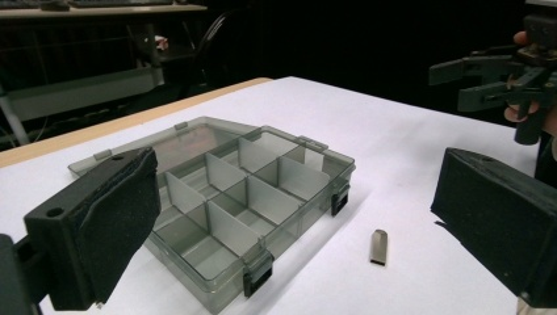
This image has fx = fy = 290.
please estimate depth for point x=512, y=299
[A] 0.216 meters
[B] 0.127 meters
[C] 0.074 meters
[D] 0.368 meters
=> A
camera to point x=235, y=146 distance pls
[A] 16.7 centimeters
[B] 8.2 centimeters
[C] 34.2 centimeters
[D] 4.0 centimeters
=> C
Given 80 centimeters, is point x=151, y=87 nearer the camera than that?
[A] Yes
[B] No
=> B
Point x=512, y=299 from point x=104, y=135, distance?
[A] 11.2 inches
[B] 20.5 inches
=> B
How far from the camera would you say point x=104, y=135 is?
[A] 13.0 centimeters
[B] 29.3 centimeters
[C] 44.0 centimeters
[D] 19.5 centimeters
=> C
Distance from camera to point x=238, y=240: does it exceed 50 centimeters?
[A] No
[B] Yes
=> A
